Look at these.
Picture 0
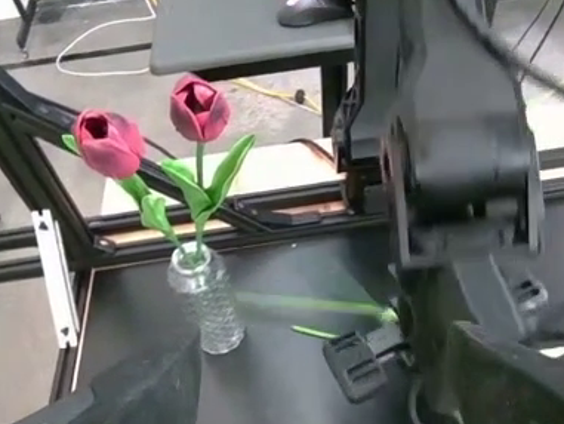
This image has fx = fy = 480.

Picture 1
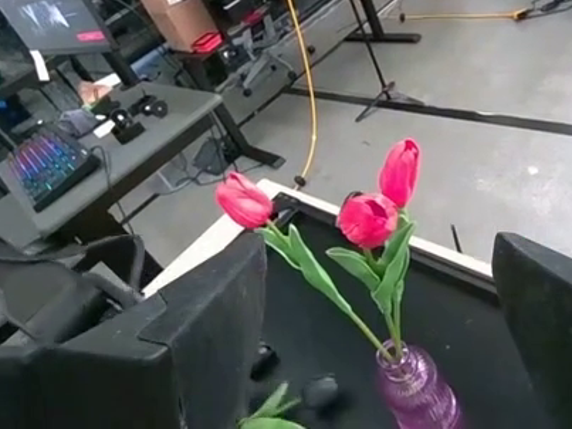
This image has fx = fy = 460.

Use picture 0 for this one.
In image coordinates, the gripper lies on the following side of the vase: right.
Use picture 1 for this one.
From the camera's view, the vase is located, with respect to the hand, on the right.
